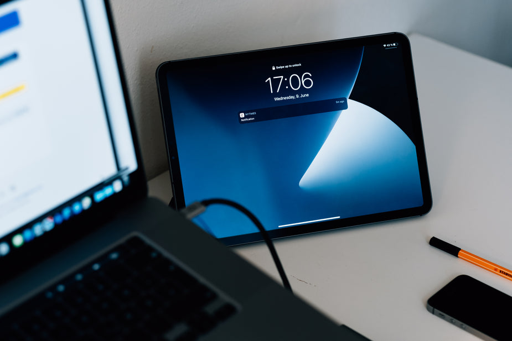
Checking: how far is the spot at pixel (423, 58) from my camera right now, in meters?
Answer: 1.029 m
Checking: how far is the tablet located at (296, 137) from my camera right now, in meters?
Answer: 0.773 m
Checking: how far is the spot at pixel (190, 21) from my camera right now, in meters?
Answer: 0.811 m
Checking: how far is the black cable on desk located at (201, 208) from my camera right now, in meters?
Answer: 0.643 m
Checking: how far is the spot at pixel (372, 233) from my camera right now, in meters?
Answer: 0.775 m
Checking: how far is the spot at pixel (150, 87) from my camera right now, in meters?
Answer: 0.805 m
